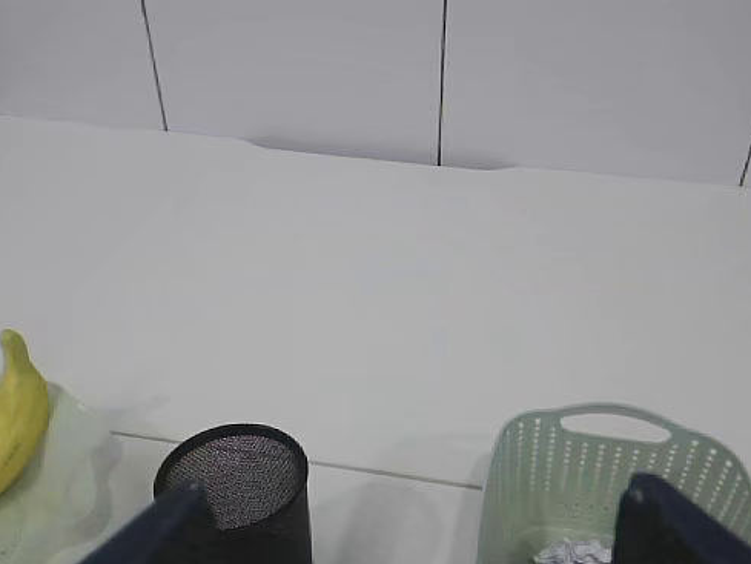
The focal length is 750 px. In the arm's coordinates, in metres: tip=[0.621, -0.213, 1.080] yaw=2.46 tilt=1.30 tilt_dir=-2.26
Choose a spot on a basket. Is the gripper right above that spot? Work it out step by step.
Basket: at (558, 480)
Going straight down, the gripper lands: below the picture
Error right in the picture ≈ 0.111 m
Error up in the picture ≈ 0.249 m
Picture right, in the arm's axes = (cos(yaw), sin(yaw)) = (cos(2.46), sin(2.46)) = (-0.777, 0.630)
Picture up, in the arm's axes = (-sin(yaw), cos(yaw)) = (-0.630, -0.777)
Move = error right × picture right + error up × picture up = 0.111 × (-0.777, 0.630) + 0.249 × (-0.630, -0.777) = (-0.243, -0.124) m
Goal = tip + move = (0.621, -0.213) + (-0.243, -0.124) = (0.378, -0.337) m
Distance to move = √((-0.243)² + (-0.124)²) = 0.273 m
Lined up (within 0.02 m)? 0.273 ≥ 0.02, so no
